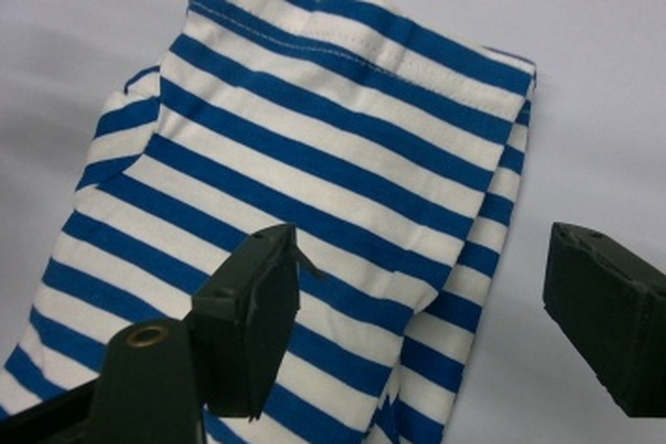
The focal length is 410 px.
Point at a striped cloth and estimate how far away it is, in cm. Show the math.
Pixel: (315, 117)
Edge pixels: (84, 178), (481, 302)
Size in pixels = √((481 - 84)² + (302 - 178)²) = 416 px
Actual size ≈ 14.6 cm
Depth = focal length × actual size / size in pixels = 410 × 14.6 / 416 = 14.4 cm
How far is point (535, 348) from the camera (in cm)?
13.2
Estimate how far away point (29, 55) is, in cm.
20.5
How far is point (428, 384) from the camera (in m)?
0.13
